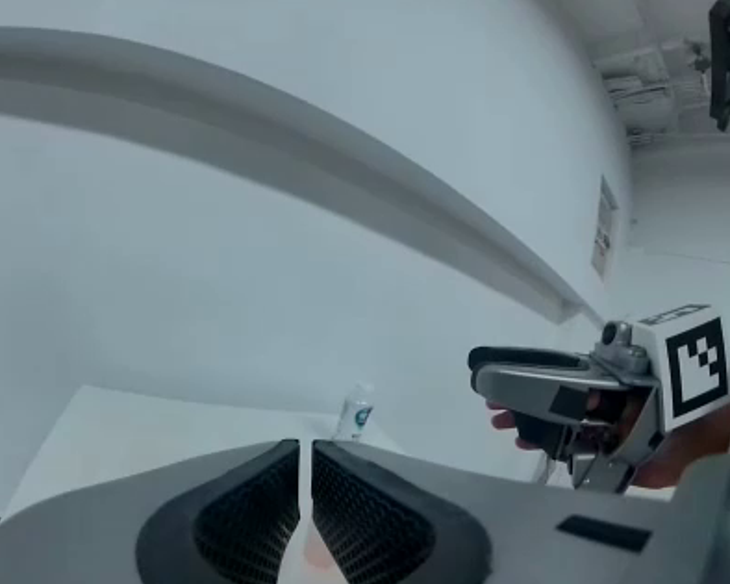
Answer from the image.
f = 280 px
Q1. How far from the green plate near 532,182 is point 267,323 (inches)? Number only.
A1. not found

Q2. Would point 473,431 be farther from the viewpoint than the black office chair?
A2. not in frame

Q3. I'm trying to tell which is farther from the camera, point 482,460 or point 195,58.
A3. point 482,460

